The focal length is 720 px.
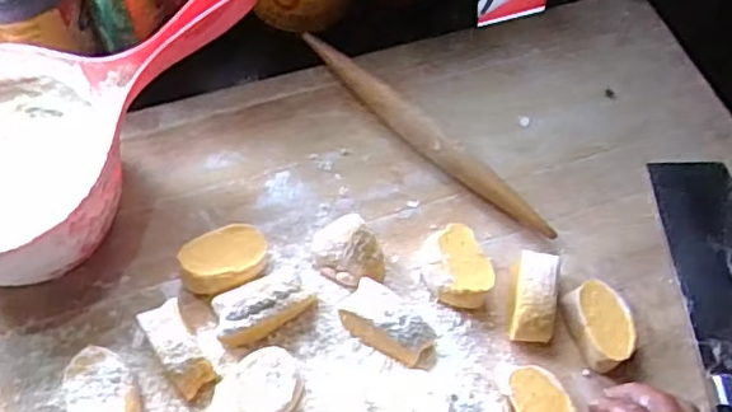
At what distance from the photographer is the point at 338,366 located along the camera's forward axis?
1.591ft

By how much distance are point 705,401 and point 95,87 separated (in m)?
0.456

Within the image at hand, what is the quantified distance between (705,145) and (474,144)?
0.593 ft

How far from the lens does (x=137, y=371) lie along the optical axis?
47.7cm

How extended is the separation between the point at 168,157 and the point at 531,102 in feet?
0.967

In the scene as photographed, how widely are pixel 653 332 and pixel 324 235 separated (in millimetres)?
240

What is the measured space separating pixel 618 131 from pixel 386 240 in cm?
21.3

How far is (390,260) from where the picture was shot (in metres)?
0.523

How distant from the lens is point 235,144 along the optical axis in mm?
563

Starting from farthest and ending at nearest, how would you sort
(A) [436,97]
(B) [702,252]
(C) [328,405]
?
(A) [436,97] → (B) [702,252] → (C) [328,405]

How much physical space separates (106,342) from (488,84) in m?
0.359

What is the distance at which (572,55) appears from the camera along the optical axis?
0.612m

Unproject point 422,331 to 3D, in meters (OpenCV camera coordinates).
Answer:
(0.037, 0.082, 0.471)

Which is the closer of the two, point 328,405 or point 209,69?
point 328,405

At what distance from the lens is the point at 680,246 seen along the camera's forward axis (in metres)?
0.526

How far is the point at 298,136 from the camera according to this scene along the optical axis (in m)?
0.569

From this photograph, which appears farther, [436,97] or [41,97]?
[436,97]

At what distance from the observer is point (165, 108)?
0.574 m

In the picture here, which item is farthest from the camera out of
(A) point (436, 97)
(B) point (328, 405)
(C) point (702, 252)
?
(A) point (436, 97)

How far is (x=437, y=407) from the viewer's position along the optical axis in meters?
0.442

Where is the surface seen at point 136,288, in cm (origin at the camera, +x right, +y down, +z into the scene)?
(-16.2, 5.8, 50.7)

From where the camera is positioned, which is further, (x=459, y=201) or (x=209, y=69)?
(x=209, y=69)

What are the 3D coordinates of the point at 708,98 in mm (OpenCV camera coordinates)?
(279, -88, 587)
